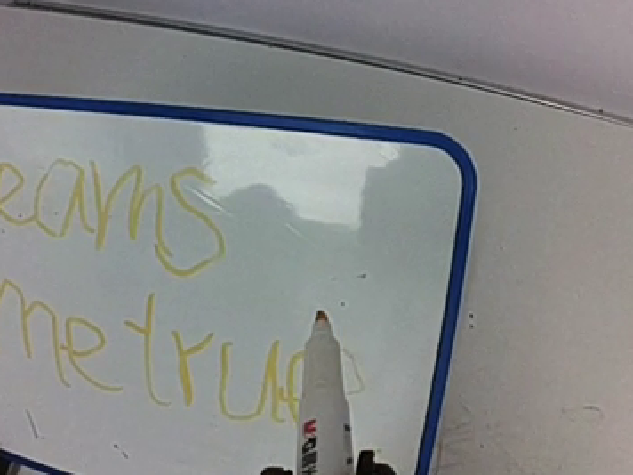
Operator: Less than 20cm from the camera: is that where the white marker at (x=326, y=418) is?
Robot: yes
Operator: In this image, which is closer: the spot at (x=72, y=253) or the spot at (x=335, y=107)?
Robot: the spot at (x=72, y=253)
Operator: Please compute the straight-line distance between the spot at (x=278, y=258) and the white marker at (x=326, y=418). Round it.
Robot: 16cm
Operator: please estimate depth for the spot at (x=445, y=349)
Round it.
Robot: 26cm
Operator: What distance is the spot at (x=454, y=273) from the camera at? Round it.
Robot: 25cm
